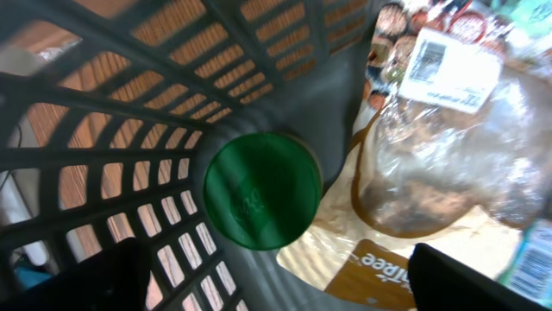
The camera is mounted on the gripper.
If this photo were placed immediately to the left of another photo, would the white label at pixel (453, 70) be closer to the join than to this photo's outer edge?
yes
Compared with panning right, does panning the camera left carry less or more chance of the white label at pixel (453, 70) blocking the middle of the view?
less
